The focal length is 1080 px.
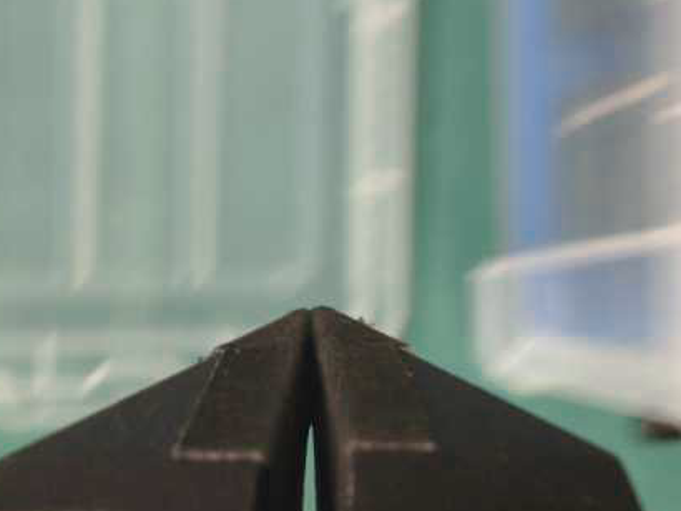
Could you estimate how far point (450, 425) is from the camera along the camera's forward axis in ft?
0.32

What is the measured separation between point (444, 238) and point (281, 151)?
0.07m

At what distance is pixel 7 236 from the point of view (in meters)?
0.37

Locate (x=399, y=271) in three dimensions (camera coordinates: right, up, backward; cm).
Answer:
(2.2, -0.6, -39.7)

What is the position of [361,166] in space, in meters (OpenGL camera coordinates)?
(0.008, 0.032, -0.395)

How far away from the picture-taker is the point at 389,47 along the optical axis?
39.9cm

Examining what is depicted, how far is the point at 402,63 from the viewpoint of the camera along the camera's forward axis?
402 mm

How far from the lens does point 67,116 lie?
1.236ft

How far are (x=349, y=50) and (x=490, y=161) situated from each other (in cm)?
6.7

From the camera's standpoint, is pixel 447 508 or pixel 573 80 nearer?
pixel 447 508

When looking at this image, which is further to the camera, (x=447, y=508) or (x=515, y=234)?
(x=515, y=234)

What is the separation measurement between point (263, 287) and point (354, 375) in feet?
0.91

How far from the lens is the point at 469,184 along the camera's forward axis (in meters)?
0.40

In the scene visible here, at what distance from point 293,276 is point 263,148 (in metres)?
0.05

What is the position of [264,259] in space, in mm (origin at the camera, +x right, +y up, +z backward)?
(-27, -2, -388)

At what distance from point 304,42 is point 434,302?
10.6 cm

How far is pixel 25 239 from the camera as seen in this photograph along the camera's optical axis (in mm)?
373

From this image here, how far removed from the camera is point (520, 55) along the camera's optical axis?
0.40m

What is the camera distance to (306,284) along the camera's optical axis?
390mm

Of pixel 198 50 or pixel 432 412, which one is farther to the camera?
pixel 198 50

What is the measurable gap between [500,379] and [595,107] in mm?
116
